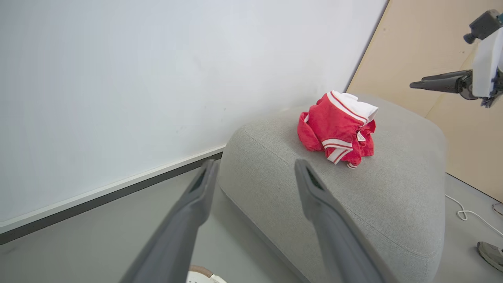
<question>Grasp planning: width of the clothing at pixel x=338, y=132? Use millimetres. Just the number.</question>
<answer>166</answer>
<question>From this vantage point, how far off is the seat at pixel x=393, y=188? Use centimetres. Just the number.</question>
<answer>41.6</answer>
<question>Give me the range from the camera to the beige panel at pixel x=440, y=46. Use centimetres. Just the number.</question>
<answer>111.8</answer>
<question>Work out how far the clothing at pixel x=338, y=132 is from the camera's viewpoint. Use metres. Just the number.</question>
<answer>0.397</answer>
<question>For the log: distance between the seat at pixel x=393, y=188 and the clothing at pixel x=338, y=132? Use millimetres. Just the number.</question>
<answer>182</answer>
